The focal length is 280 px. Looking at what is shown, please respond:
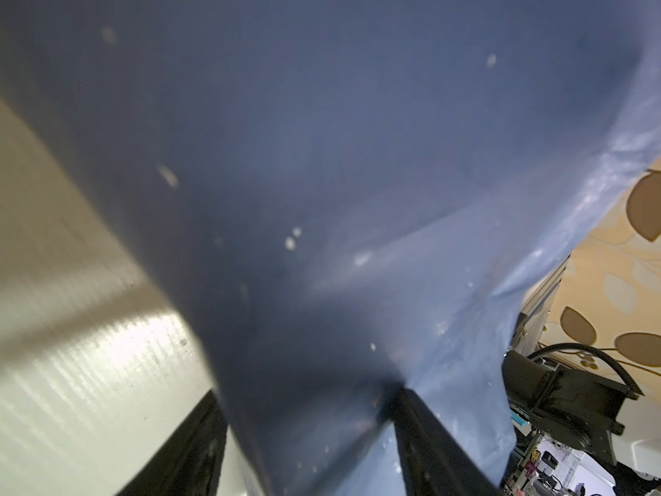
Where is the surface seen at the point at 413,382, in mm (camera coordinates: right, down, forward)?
(31, 48, 108)

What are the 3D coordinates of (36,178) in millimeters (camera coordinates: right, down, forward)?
(-78, -17, 68)

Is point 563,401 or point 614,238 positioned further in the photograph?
point 614,238

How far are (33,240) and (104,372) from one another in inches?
1.99

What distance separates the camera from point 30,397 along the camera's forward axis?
83 mm

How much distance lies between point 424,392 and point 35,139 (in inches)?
5.74

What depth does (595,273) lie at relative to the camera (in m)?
0.588

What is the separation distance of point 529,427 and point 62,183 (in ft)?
1.678

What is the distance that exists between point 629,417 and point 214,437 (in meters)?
0.459

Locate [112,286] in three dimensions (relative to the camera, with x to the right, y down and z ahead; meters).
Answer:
(-0.073, 0.012, 0.088)

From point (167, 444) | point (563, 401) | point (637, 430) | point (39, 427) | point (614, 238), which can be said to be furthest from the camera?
point (614, 238)

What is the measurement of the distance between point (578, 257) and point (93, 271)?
0.774m

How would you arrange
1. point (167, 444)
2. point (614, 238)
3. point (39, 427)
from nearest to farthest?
1. point (167, 444)
2. point (39, 427)
3. point (614, 238)

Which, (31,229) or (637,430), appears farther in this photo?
(637,430)

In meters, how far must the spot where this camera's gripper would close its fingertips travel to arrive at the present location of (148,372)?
0.067

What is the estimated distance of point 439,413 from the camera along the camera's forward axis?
11.7cm

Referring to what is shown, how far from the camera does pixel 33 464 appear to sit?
89mm

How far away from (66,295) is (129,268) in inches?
0.72

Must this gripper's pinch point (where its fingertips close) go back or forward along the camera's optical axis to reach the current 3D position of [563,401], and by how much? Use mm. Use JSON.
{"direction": "forward", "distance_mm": 277}

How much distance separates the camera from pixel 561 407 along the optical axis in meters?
0.367

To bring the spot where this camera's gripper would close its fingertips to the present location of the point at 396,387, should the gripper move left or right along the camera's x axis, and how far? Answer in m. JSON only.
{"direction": "right", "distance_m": 0.031}

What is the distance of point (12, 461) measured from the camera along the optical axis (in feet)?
0.278

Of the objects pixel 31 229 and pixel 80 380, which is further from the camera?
pixel 80 380

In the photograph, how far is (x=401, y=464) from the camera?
9.3cm

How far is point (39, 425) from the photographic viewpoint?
0.284 ft

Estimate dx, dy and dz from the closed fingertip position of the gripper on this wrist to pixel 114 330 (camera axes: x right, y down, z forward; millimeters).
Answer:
(-70, -23, -3)

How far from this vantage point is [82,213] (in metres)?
0.076
